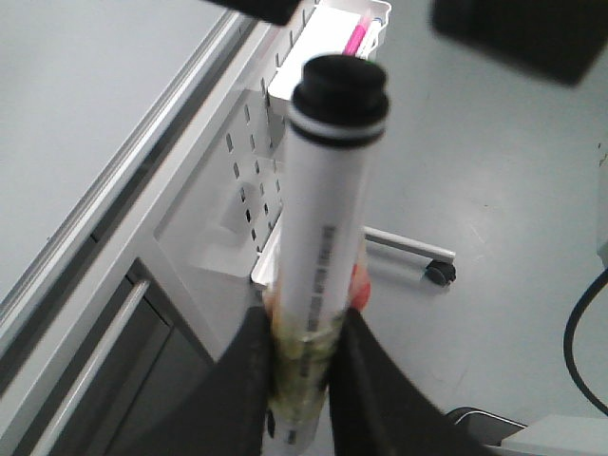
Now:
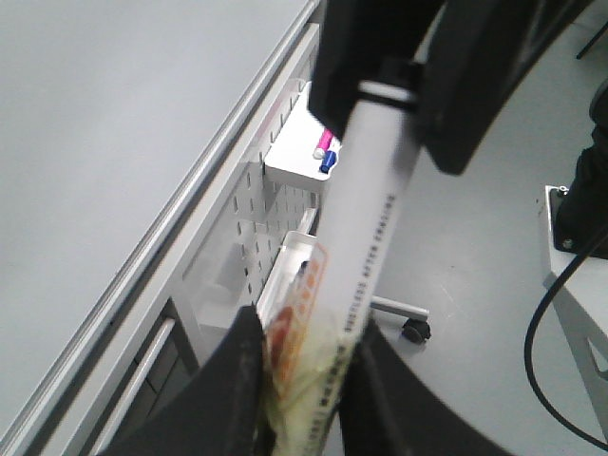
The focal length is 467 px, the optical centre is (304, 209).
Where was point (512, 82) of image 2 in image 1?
moved
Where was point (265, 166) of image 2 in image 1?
[269, 96]
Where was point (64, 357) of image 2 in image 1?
out of view
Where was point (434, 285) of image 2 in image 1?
[464, 225]
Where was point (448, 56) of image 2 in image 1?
moved
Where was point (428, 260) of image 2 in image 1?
[460, 198]
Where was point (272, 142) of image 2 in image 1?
[278, 67]
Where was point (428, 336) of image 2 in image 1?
[453, 278]
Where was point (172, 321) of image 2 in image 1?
[146, 281]
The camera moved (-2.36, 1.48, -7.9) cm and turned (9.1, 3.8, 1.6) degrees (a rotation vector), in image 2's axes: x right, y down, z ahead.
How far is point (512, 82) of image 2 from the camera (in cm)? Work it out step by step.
Same point in image 1: it moved, so can't triangulate
Depth by eye ~ 7.8 cm
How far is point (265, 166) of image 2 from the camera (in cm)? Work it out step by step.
Same point in image 1: (269, 96)
Lens distortion: small
With the camera's turn undone = (269, 96) rotated by (-9.1, -3.8, -1.6) degrees = (237, 173)
Parallax in x = 237 - 265 = -28 px
Pixels from centre = 237 - 304 = -67 px
Depth = (focal length * move right - pixels from centre * move ahead) / parallax = (467 * (-2.36) - (-67) * (-7.9)) / (-28) = (-1102.12 - 529.3) / (-28) = -1631.42 / (-28) = 58.3 cm
